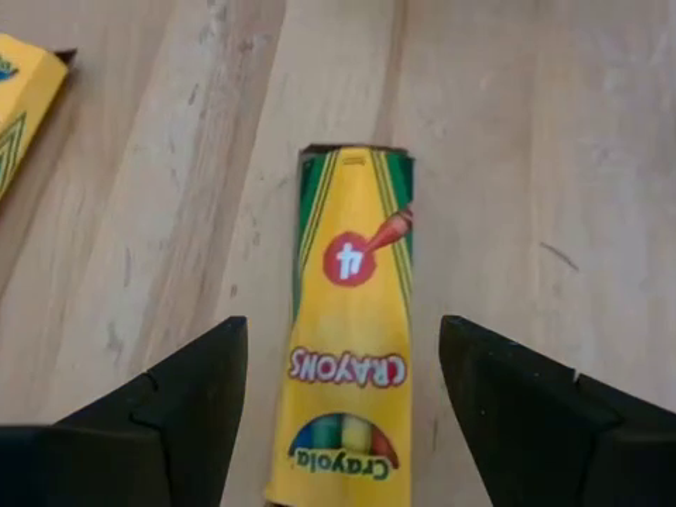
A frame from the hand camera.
(1) depth from camera for pixel (423,45)
A. 17.4 cm B. 24.8 cm
Solution: A.
(2) What's the distance to pixel (140,331) from the camera position?
A. 13.8 cm B. 6.8 cm
Solution: A.
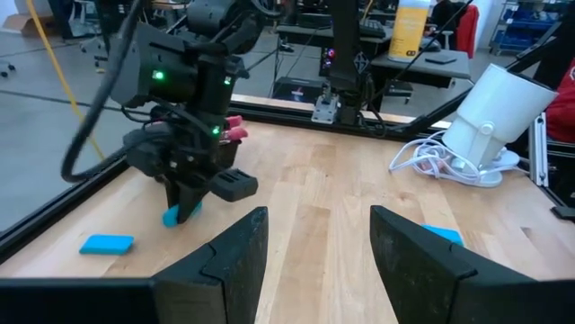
(3) depth from camera for pixel (425,250)
A. 31.4 cm B. 66.7 cm C. 14.8 cm D. 7.0 cm
Solution: D.
(4) What's the distance to pixel (160,45) from the camera position?
A. 47.3 cm B. 26.7 cm
Solution: B.
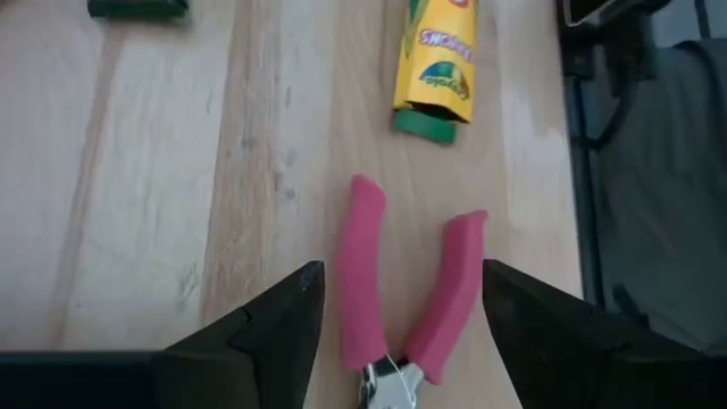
(5) depth from camera for pixel (131,281)
A. 7.8 cm B. 4.6 cm C. 13.1 cm D. 2.7 cm
Solution: C.
(6) What's the distance to pixel (524,82) from the camera position?
A. 20.4 cm B. 10.3 cm C. 2.7 cm D. 5.2 cm
Solution: A.
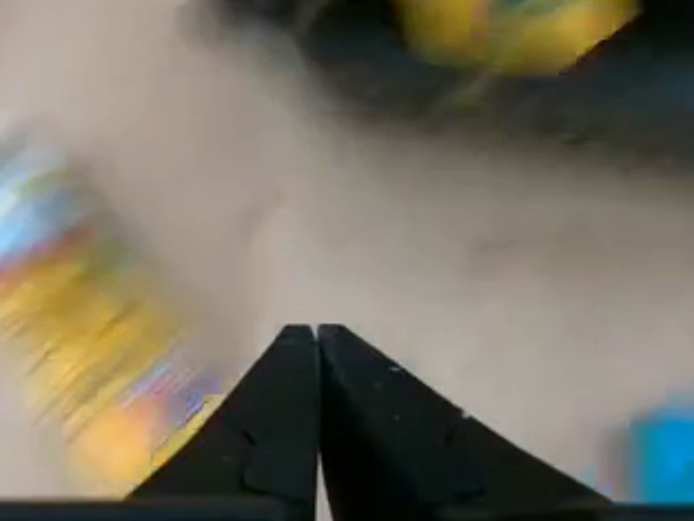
(7) depth from camera for pixel (595,105)
A. 14.5 cm B. 4.0 cm C. 7.6 cm
Solution: A.
(8) What's the distance to pixel (522,395) from the camera position?
A. 15.1 cm B. 28.8 cm
Solution: A.
